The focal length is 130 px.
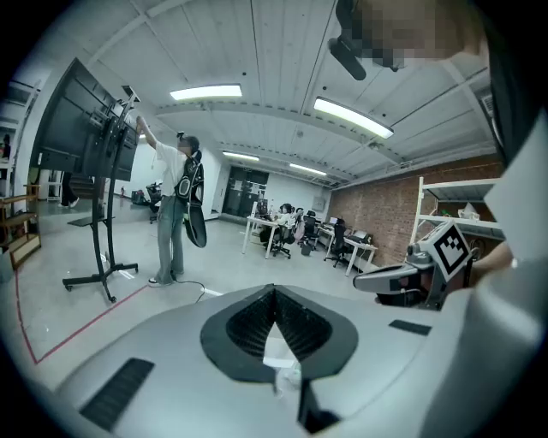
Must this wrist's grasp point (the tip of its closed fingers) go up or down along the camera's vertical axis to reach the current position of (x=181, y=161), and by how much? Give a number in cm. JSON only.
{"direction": "up", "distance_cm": 63.0}

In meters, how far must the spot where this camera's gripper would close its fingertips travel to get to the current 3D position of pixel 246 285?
1.648

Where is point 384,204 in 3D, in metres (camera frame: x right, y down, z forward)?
(2.689, -0.421, 2.481)

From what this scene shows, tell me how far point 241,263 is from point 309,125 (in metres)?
2.743

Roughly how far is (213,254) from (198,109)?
112.75 inches

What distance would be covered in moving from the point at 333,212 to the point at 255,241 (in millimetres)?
3299

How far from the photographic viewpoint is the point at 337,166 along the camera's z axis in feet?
12.121

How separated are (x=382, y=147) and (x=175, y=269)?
4.157 m

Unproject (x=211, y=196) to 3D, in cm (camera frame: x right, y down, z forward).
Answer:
(-223.0, -95.5, 455.5)

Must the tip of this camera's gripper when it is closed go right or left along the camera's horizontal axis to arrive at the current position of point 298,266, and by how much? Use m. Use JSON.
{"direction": "right", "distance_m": 0.540}

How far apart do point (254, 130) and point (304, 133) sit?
1232 millimetres

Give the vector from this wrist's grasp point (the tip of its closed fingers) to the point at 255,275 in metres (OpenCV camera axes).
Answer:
(-0.243, 0.751, 1.716)

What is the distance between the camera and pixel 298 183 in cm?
486.0

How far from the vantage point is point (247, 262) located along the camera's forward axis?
87.14 inches

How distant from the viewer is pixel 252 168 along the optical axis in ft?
15.738

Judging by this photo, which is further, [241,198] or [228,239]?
[241,198]

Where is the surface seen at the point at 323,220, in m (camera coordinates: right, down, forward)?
(2.056, -0.057, 4.932)

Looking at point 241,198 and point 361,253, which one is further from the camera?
point 241,198

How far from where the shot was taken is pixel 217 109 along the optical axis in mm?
1915

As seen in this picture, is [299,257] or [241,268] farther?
[299,257]

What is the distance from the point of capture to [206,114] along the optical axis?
89.64 inches

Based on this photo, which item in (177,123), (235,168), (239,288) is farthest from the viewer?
(235,168)

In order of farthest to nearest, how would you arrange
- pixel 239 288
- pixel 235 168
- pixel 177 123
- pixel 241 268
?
pixel 235 168, pixel 177 123, pixel 241 268, pixel 239 288

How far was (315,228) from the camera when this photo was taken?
15.217 ft

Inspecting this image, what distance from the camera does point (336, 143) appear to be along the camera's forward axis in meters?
2.560

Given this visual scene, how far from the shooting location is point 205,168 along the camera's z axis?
144.91 inches

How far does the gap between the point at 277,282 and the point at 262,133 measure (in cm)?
337.4
